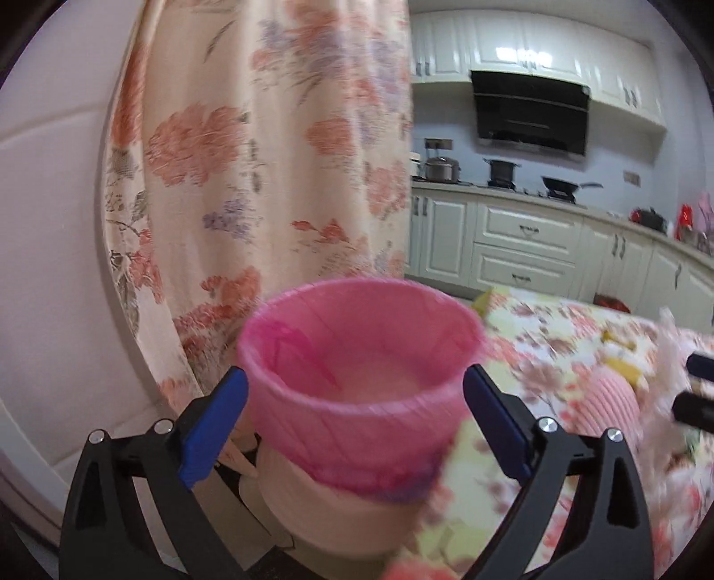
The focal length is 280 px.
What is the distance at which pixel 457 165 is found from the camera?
6.074 feet

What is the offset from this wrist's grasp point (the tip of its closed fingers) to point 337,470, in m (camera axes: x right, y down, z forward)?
(-0.015, 0.106, 0.056)

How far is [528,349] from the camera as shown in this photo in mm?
326

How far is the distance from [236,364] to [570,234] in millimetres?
1814

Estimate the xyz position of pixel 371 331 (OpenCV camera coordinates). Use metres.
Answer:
(0.021, 0.052, 0.377)

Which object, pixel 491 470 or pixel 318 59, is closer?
pixel 491 470

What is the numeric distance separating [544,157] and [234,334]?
2332 millimetres

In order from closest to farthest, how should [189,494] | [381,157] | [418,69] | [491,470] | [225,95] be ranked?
1. [189,494]
2. [491,470]
3. [225,95]
4. [381,157]
5. [418,69]

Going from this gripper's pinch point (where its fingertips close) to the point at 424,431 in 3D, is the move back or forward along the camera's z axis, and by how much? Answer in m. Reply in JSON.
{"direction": "forward", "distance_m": 0.042}

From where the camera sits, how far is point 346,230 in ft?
1.440

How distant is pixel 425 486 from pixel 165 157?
384 mm

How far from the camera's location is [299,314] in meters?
0.331

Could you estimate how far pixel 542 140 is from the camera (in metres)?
1.461

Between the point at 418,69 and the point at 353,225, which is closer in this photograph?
the point at 353,225

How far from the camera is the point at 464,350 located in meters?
0.259

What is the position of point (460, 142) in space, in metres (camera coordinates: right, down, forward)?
(0.865, -1.256, 1.921)

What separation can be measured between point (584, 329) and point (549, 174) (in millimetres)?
1935

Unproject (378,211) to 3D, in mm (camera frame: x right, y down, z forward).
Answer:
(47, -174, 564)

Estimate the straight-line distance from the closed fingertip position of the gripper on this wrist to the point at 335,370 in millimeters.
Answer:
269

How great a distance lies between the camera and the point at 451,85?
5.083 ft

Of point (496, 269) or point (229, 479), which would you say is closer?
point (229, 479)

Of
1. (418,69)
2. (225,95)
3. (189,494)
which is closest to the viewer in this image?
(189,494)

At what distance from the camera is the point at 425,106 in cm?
194.5

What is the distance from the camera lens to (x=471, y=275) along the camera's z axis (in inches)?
69.36

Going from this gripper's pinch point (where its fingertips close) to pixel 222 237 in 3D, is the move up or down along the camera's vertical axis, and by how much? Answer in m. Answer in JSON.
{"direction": "up", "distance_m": 0.096}

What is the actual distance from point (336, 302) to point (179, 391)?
225 millimetres

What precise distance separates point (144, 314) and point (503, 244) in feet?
5.944
